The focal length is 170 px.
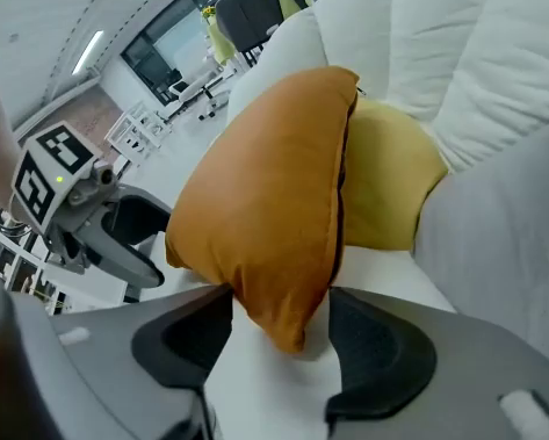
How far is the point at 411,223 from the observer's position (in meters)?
0.179

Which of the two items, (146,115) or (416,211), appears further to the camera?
(146,115)

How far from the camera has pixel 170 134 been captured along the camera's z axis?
2.860 meters

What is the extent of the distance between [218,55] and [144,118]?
2173 mm

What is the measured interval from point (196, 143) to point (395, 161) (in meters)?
1.805

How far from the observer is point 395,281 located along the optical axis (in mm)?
174

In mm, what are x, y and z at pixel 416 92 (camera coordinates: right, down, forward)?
(244, -211, 202)

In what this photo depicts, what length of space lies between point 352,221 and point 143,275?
0.248 meters

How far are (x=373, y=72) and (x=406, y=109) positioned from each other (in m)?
0.119

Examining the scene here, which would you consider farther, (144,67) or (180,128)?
(144,67)

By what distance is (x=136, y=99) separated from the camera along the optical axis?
3.714m

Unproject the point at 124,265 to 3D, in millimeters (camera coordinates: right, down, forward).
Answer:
(-142, 47, 139)

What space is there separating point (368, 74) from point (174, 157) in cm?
204.2

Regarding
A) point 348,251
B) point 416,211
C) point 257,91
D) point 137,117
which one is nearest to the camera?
point 416,211

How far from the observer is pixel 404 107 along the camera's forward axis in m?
0.241

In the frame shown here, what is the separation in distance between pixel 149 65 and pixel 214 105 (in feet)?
14.034

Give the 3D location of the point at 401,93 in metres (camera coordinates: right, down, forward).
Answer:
(0.238, -0.230, 0.234)

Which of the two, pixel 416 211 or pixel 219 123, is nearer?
pixel 416 211

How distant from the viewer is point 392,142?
0.214 meters

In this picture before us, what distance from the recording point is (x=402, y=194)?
0.189 m

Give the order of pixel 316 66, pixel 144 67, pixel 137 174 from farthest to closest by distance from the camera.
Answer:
pixel 144 67 > pixel 137 174 > pixel 316 66

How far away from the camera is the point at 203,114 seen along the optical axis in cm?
192.2

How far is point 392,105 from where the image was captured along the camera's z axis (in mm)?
266
